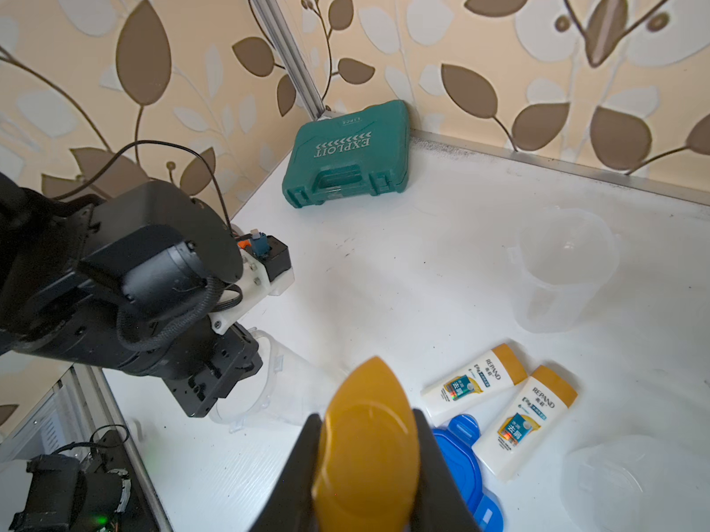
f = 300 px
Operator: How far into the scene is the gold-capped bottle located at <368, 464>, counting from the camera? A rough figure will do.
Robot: approx. 7 cm
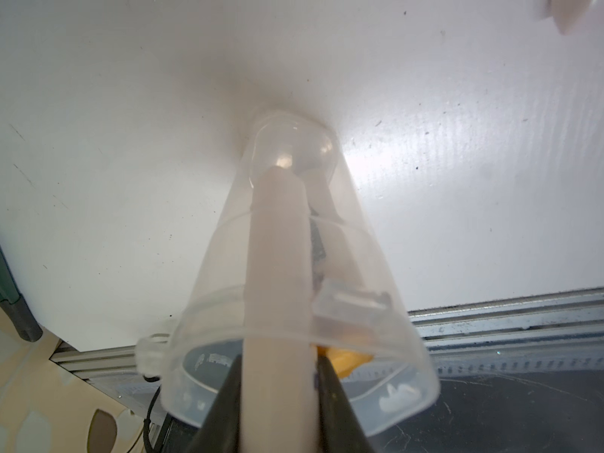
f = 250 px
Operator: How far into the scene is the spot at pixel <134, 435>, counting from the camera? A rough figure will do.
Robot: approx. 53 cm
